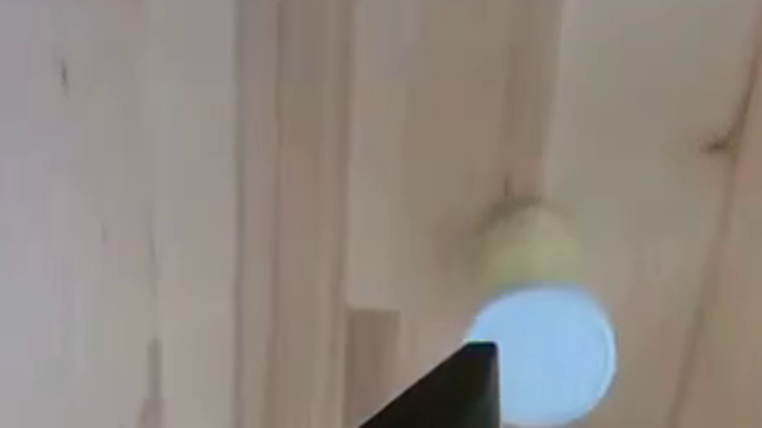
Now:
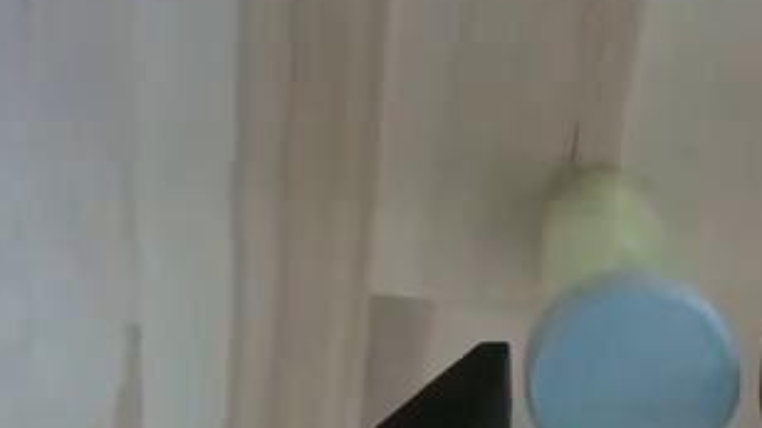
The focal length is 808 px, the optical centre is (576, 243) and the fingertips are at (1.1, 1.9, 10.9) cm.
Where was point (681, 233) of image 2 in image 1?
[597, 251]
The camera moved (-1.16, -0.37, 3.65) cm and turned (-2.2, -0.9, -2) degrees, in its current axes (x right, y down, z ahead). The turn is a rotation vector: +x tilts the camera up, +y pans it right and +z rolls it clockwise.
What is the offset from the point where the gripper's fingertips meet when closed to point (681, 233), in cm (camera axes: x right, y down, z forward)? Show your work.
Match in image 1: (597, 251)
Lens distortion: small
With the camera's turn undone = (597, 251) rotated by (2.2, 0.9, 2) degrees = (610, 221)
Disparity in x = 610 − 681 = -71 px
Pixels from centre = 610 − 576 = 34 px
Depth = (focal length × move right − pixels from centre × move ahead) ÷ disparity = (808 × (-1.16) − 34 × 3.65) ÷ (-71) = (-937.28 − 124.1) ÷ (-71) = -1061.38 ÷ (-71) = 14.9 cm
Right of the camera = (x − centre x) × depth ÷ focal length = (681 − 576) × 14.9 ÷ 808 = 1.9 cm
Down from the camera = (y − centre y) × depth ÷ focal length = (233 − 243) × 14.9 ÷ 808 = -0.2 cm
From the fingertips = (right, down, depth) − fingertips = (1.9, -0.2, 14.9) − (1.1, 1.9, 10.9) = (0.8, -2.1, 4.0) cm
Would closing now pinch that exact spot? no
